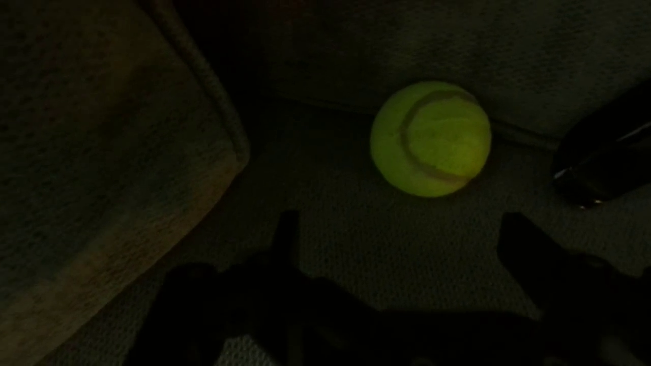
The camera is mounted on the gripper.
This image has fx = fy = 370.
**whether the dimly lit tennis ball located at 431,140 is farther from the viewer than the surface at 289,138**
no

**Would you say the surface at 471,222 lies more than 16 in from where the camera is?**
no

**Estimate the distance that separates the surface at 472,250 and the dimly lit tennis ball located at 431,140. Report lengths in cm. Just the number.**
6.4

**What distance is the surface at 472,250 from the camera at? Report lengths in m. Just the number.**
0.196

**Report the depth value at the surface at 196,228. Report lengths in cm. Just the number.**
20.5

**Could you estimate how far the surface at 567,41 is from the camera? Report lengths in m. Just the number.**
0.171

